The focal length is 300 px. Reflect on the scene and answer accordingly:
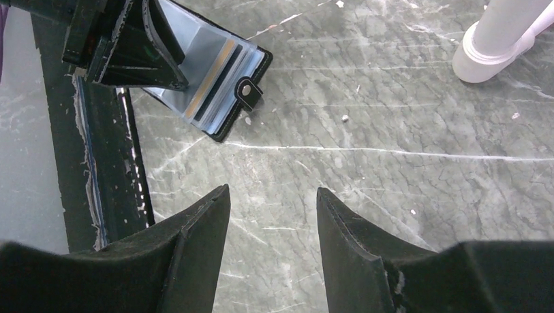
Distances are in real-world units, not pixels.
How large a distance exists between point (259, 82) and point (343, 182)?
0.421 feet

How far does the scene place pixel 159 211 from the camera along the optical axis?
1.048 feet

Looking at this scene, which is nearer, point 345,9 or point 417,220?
point 417,220

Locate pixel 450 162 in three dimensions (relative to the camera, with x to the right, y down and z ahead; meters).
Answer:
(0.140, 0.005, 0.236)

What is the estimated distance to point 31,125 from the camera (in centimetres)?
39.4

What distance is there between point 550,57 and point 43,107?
0.543 meters

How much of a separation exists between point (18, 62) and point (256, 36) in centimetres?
35.8

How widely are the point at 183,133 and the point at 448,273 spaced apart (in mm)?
312

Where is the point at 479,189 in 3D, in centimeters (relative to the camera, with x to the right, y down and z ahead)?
(15.9, 2.6, 22.7)

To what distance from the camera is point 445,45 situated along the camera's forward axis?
0.246m

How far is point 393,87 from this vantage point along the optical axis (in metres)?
0.256

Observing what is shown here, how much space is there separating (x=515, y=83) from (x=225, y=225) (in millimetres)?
246

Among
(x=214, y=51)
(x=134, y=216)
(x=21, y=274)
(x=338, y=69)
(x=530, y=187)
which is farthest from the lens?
(x=134, y=216)

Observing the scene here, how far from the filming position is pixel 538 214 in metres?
0.213

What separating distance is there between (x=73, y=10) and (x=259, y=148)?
0.176 m

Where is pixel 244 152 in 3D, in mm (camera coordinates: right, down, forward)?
(-32, -4, 295)

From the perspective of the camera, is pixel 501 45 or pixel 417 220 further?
pixel 417 220

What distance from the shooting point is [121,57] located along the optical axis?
240 mm

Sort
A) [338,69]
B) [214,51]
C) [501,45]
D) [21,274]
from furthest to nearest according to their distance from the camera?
[214,51]
[338,69]
[501,45]
[21,274]

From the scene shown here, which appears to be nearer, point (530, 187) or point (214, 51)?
point (530, 187)

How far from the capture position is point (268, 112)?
291mm

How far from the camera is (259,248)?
0.279 m

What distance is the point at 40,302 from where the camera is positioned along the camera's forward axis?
39 millimetres
